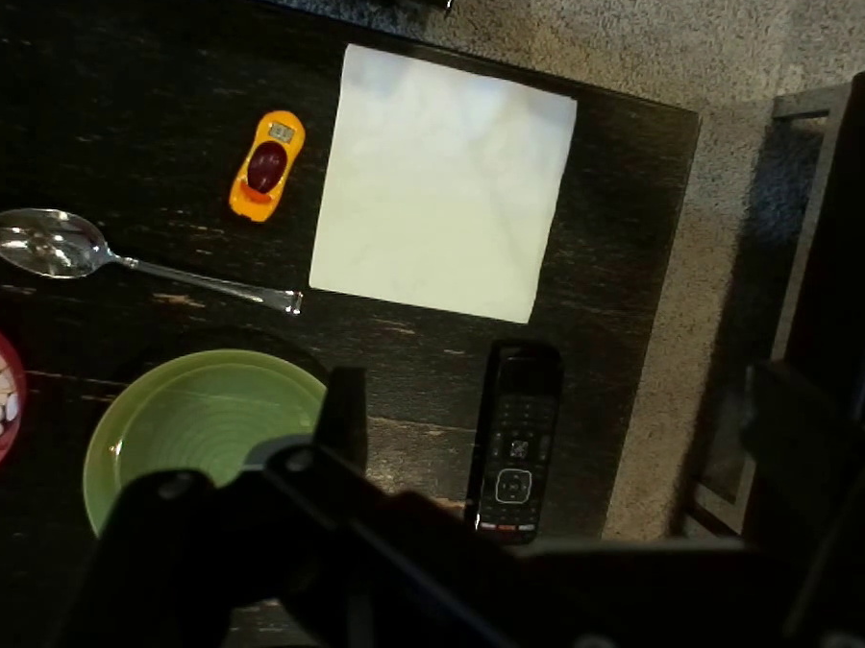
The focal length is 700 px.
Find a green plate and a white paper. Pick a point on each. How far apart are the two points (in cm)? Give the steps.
Green plate: pixel (222, 399), depth ≈ 49.6 cm
White paper: pixel (453, 137), depth ≈ 49.1 cm
Difference in the image plane ≈ 24.5 cm
Depth difference = 49.6 - 49.1 = 0.5 cm
Total distance = √(difference in the image plane² + depth difference²) = √(24.5² + 0.5²) = 24.5 cm
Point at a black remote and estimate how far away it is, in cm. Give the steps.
Pixel: (521, 392)
Edges: (476, 435), (551, 447)
Apparent span = √((551 - 476)² + (447 - 435)²) = 76 px
Physical span ≈ 5.8 cm
Depth = focal length · physical span / apparent span = 700 · 5.8 / 76 = 53.4 cm
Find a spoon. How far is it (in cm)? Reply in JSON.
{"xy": [42, 238], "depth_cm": 44.3}
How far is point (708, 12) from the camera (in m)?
0.923
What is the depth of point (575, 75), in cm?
89.8
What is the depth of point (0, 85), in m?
0.437
